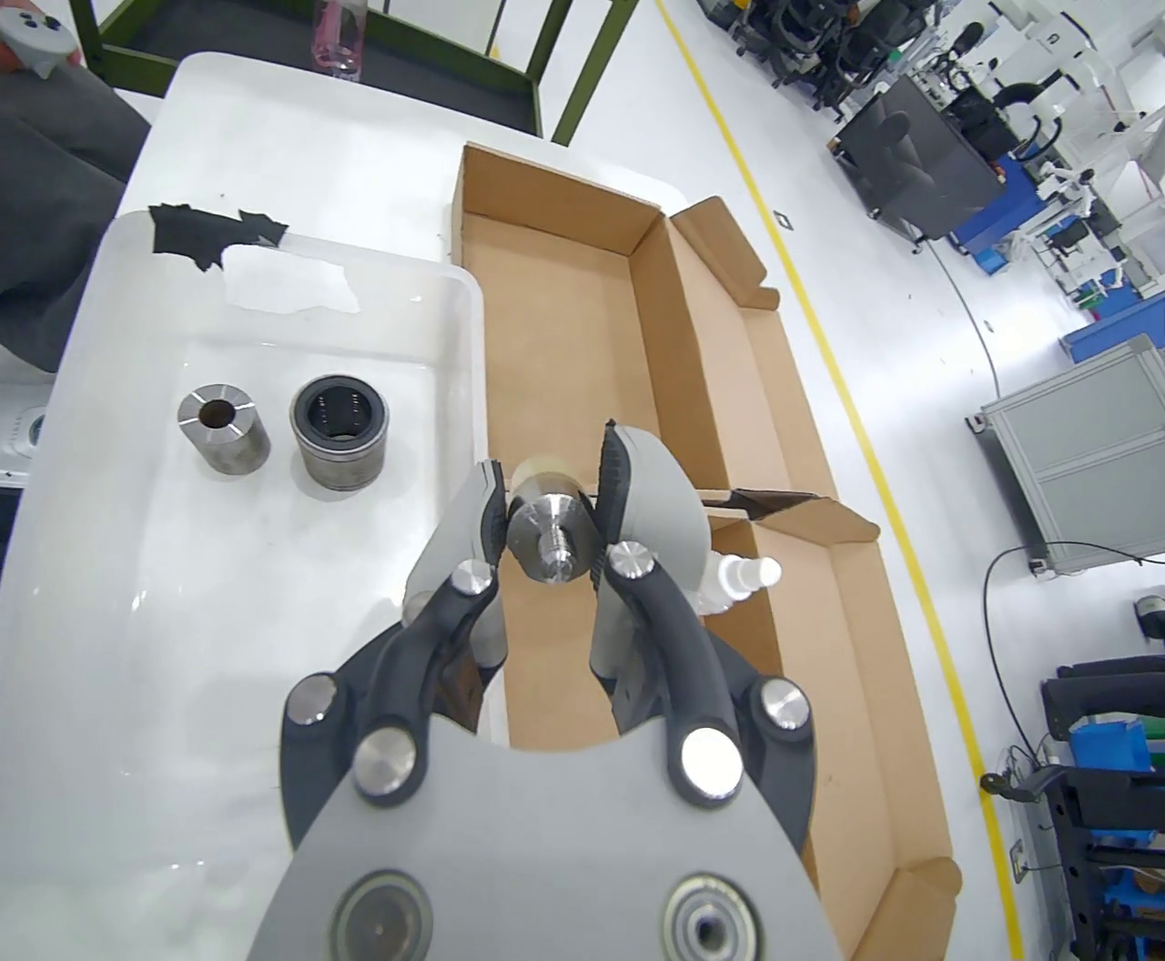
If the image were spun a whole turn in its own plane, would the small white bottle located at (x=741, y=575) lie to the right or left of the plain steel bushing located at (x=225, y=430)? right
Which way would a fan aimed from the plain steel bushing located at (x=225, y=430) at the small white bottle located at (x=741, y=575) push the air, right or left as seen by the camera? right
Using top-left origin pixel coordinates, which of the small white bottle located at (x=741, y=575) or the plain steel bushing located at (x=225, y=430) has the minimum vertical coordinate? the plain steel bushing
